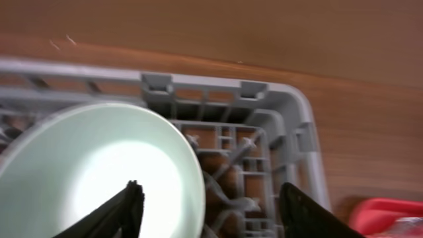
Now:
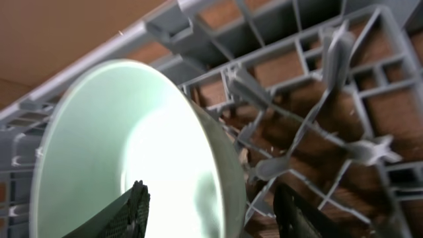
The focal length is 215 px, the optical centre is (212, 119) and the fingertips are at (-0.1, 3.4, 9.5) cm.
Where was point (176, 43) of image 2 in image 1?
[151, 95]
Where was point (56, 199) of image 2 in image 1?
out of view
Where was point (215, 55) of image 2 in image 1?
[162, 110]
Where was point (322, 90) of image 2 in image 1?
[221, 162]
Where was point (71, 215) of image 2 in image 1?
out of view
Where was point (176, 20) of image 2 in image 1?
[160, 82]
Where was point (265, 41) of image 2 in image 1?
[202, 119]
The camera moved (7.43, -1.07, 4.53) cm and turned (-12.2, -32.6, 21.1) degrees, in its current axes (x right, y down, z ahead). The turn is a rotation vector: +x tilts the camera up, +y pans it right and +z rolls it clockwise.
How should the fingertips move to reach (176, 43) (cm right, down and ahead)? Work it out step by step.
Match in image 1: (151, 95)
Lens distortion: small
With the camera's turn undone = (151, 95) rotated by (12.2, 32.6, -21.1) degrees = (261, 49)
Parallax in x = 261 - 176 = 85 px
Pixels from centre = 261 - 212 = 49 px
Depth = (focal length · move right - pixels from centre · move ahead) / parallax = (215 · 7.43 - 49 · 4.53) / 85 = (1597.45 - 221.97) / 85 = 1375.48 / 85 = 16.2 cm
Right of the camera = (x - centre x) · depth / focal length = (176 - 212) · 16.2 / 215 = -2.7 cm
Down from the camera = (y - centre y) · depth / focal length = (43 - 119) · 16.2 / 215 = -5.7 cm
Offset = (right, down, depth) - fingertips = (-2.7, -5.7, 16.2) - (-0.1, 3.4, 9.5) = (-2.6, -9.1, 6.7) cm
Between the fingers? no
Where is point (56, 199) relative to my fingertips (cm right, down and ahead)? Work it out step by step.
Match in image 1: out of view, so can't triangulate
Estimated depth ≈ 13.6 cm
Right of the camera = (x - centre x) · depth / focal length = (56 - 212) · 13.6 / 215 = -9.9 cm
Down from the camera = (y - centre y) · depth / focal length = (199 - 119) · 13.6 / 215 = 5.1 cm
Offset = (right, down, depth) - fingertips = (-9.9, 5.1, 13.6) - (-0.1, 3.4, 9.5) = (-9.8, 1.7, 4.1) cm
Between the fingers? no
